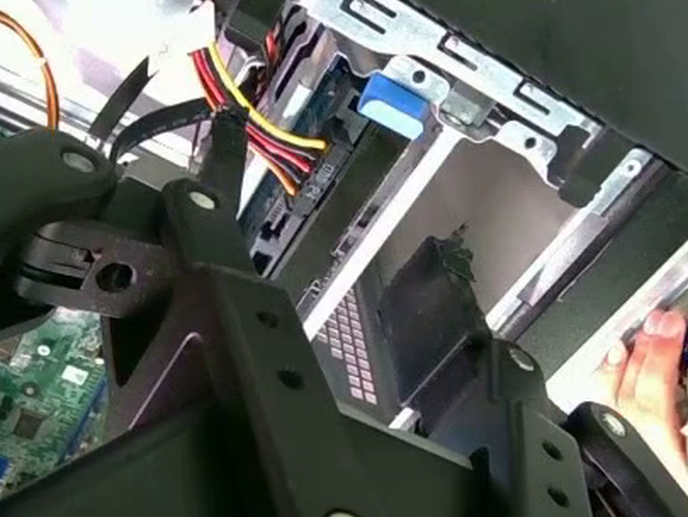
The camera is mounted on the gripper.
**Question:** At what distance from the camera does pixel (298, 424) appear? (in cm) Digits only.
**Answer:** 7.3

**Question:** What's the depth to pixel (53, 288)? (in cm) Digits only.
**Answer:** 9.4

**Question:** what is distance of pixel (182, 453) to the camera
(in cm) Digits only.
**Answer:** 7.1

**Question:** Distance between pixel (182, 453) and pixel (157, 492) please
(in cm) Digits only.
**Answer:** 0.6

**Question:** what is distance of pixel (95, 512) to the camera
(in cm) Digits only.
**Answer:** 6.0

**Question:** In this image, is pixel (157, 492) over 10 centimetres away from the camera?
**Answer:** Nope.

